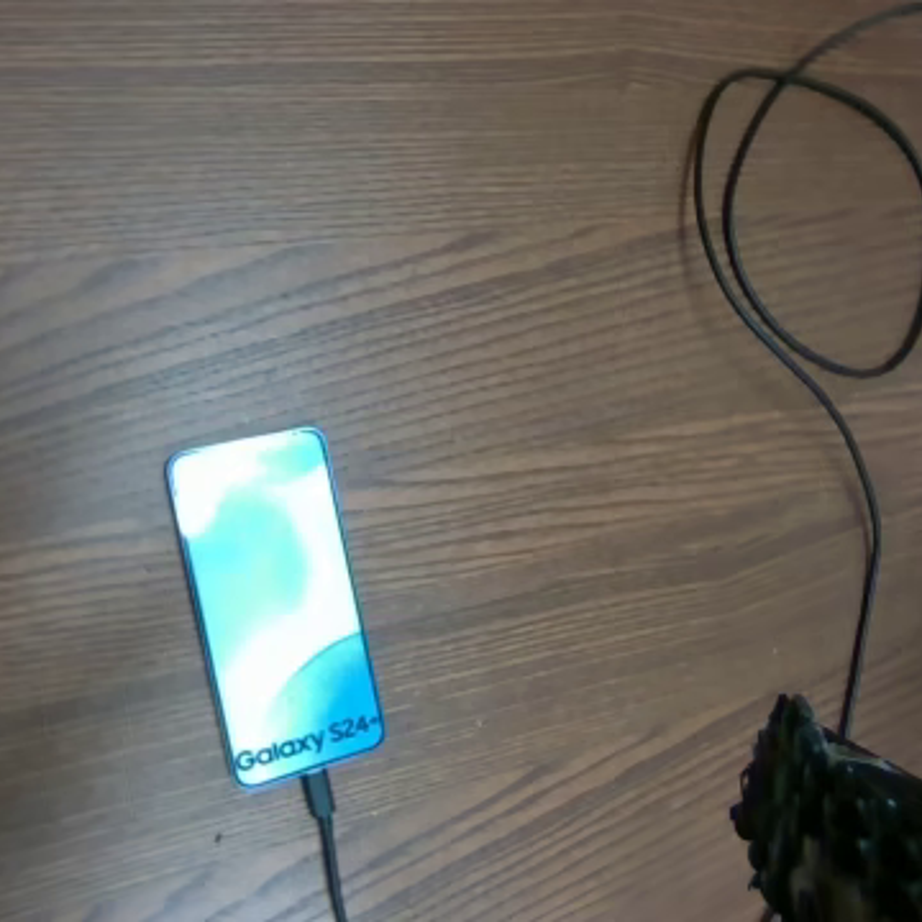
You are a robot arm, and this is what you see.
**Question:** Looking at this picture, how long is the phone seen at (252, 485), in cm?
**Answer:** End to end, the phone seen at (252, 485) spans about 15.7cm.

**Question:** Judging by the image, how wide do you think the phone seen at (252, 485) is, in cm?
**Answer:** The estimated width of the phone seen at (252, 485) is 7.3cm.

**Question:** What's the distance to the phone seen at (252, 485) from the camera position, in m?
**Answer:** The distance from the camera to the phone seen at (252, 485) is 0.389m.

